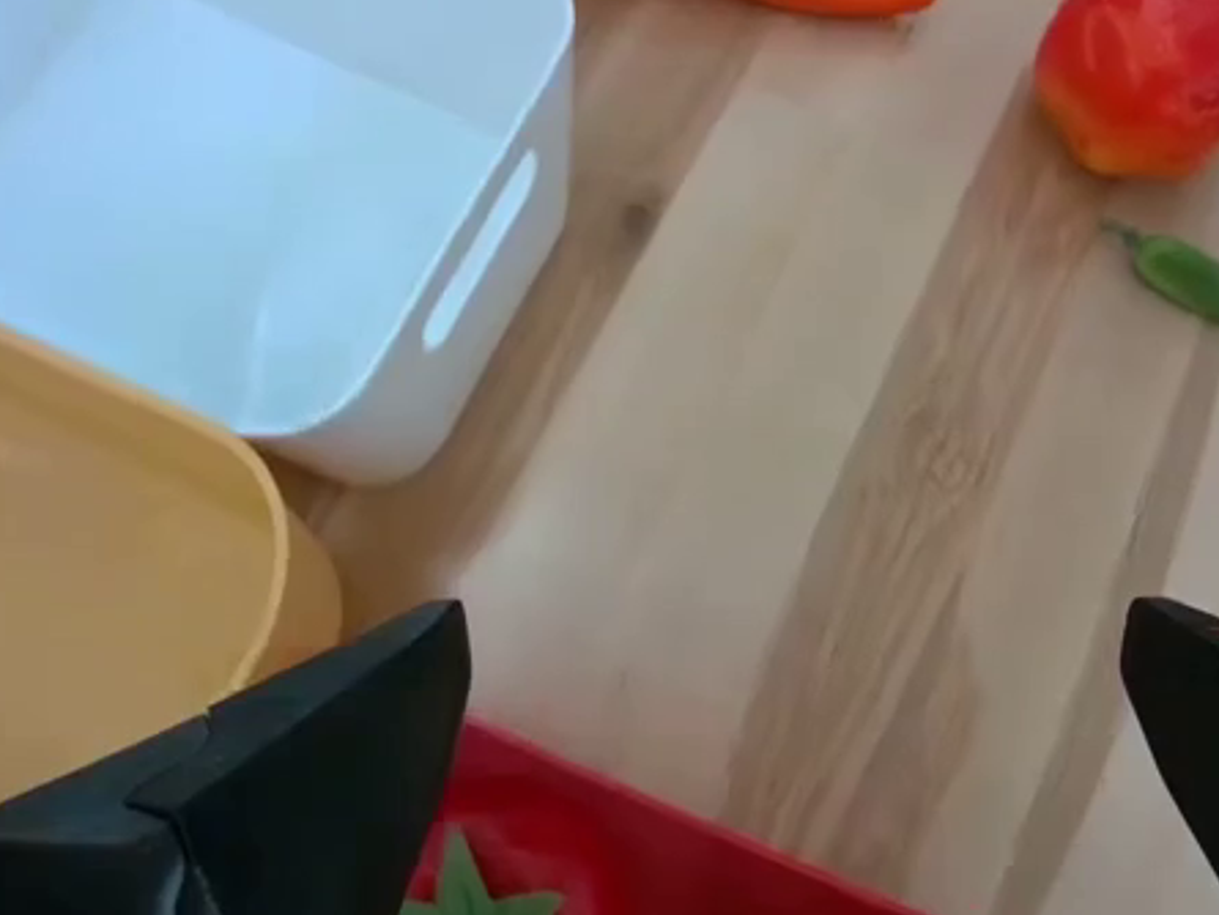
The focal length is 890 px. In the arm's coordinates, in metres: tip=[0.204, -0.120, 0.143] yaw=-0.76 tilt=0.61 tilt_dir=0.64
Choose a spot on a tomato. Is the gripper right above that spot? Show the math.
Tomato: at (538, 842)
Going straight down, the gripper lands at: (691, 687)
Offset right in the image ≈ -0.038 m
Offset up in the image ≈ -0.034 m
Image right, in the arm's axes = (cos(yaw), sin(yaw)) = (cos(-0.76), sin(-0.76)) = (0.725, -0.689)
Image up, in the arm's axes = (-sin(yaw), cos(yaw)) = (0.689, 0.725)
Move = offset right × image right + offset up × image up = -0.038 × (0.725, -0.689) + (-0.034) × (0.689, 0.725) = (-0.051, 0.002) m
Goal = tip + move = (0.204, -0.120) + (-0.051, 0.002) = (0.153, -0.118) m
Length of the move = √((-0.051)² + 0.002²) = 0.051 m
Lined up (within 0.02 m)? 0.051 ≥ 0.02, so no
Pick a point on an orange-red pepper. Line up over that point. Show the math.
Orange-red pepper: at (1173, 67)
Going straight down, the gripper lands at: (691, 687)
Offset right in the image ≈ 0.134 m
Offset up in the image ≈ 0.173 m
Image right, in the arm's axes = (cos(yaw), sin(yaw)) = (cos(-0.76), sin(-0.76)) = (0.725, -0.689)
Image up, in the arm's axes = (-sin(yaw), cos(yaw)) = (0.689, 0.725)
Move = offset right × image right + offset up × image up = 0.134 × (0.725, -0.689) + 0.173 × (0.689, 0.725) = (0.216, 0.033) m
Goal = tip + move = (0.204, -0.120) + (0.216, 0.033) = (0.420, -0.087) m
Length of the move = √(0.216² + 0.033²) = 0.219 m
Lined up before moving (within 0.02 m)? 0.219 ≥ 0.02, so no
